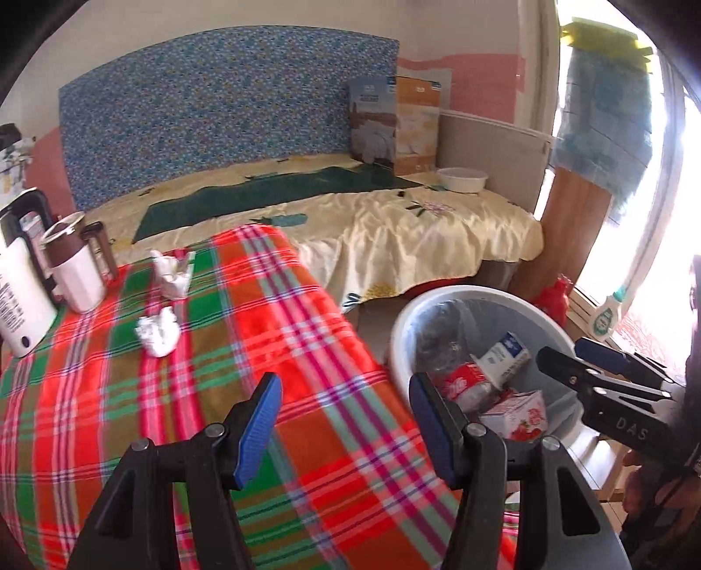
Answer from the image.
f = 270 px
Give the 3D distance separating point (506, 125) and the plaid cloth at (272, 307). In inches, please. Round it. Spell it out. forty-eight inches
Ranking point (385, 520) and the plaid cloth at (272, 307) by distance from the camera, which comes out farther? the plaid cloth at (272, 307)
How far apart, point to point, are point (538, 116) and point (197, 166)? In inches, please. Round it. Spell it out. sixty-seven inches
